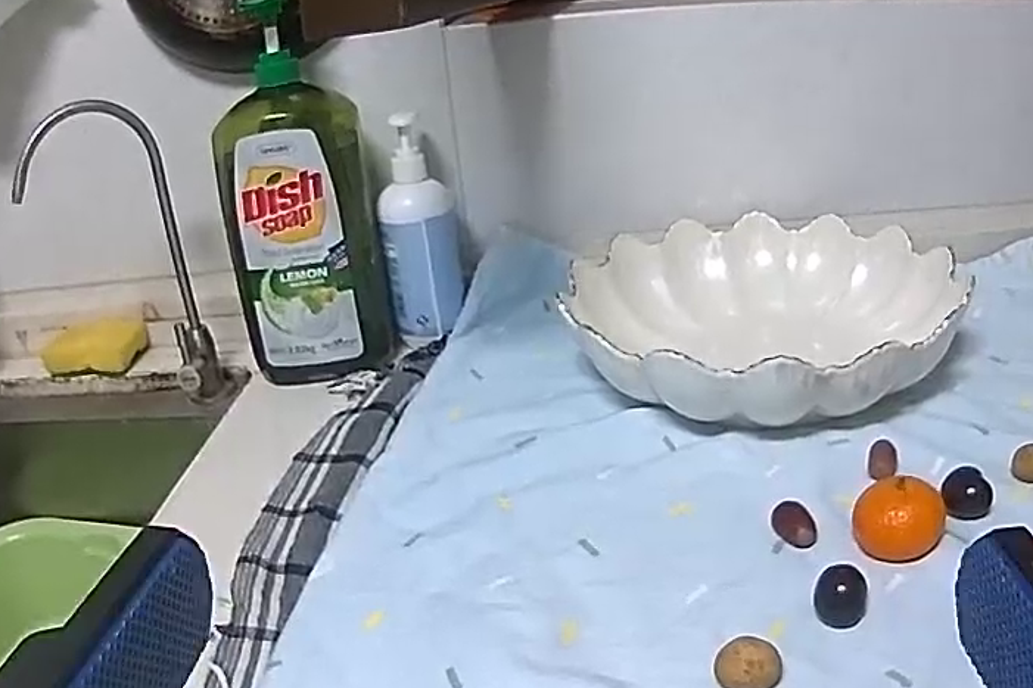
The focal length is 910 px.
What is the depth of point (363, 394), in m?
0.655
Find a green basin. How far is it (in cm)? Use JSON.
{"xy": [16, 579], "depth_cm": 68.3}
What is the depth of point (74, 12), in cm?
69.4
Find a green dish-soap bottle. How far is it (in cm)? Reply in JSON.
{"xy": [286, 148], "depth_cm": 62.3}
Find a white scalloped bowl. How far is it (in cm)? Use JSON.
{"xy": [769, 327], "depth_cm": 68.6}
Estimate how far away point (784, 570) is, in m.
0.423
